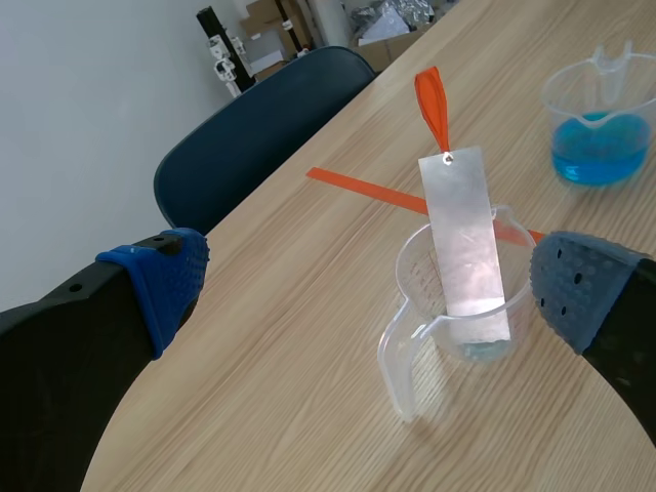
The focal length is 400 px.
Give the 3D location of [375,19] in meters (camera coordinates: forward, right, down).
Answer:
(2.351, 0.259, -1.373)

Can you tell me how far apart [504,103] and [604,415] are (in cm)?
39.9

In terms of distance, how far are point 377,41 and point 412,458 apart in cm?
224.5

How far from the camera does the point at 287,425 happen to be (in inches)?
13.16

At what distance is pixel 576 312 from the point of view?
0.302 ft

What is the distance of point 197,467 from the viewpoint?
1.114 ft

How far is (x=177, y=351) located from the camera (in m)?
0.441

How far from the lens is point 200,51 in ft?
5.485

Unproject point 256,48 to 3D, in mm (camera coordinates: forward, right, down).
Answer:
(2181, -407, -1116)

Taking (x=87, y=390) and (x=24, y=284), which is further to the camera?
(x=24, y=284)

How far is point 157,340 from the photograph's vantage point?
97 mm

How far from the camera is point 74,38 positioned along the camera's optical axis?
112.6 centimetres

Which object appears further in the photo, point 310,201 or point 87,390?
point 310,201

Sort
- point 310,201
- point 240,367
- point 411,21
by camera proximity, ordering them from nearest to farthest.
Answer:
point 240,367
point 310,201
point 411,21

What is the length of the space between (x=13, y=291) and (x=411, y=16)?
2.194 metres

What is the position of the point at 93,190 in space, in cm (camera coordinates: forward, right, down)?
(110.9, -65.9, -17.5)

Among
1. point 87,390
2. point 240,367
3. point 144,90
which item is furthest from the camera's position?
point 144,90

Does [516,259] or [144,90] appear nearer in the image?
[516,259]

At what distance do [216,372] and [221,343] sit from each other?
0.109ft

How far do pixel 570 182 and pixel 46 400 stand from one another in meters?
0.440

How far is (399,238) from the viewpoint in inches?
16.89

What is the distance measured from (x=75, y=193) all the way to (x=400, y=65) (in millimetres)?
887

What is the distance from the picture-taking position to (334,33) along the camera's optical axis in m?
2.335
